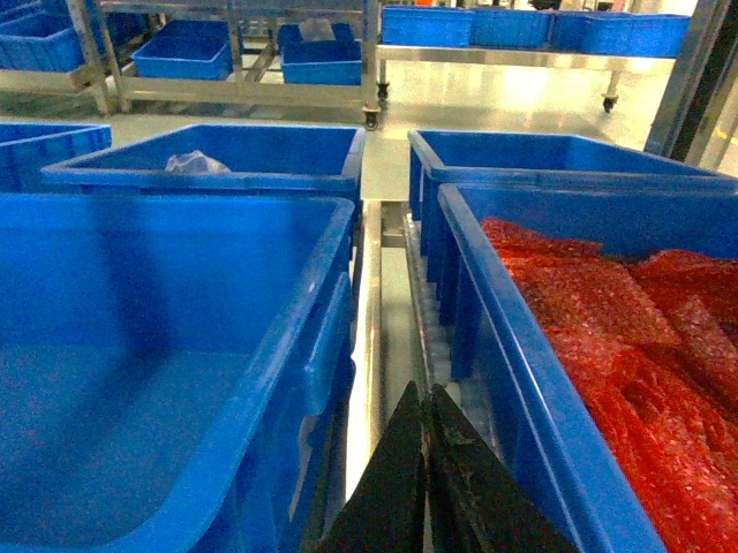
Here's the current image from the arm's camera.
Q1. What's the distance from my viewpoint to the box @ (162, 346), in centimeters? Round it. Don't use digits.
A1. forty-six centimetres

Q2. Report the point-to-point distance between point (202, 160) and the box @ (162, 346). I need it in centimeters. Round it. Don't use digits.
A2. thirty-seven centimetres

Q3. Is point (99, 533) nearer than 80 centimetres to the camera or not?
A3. yep

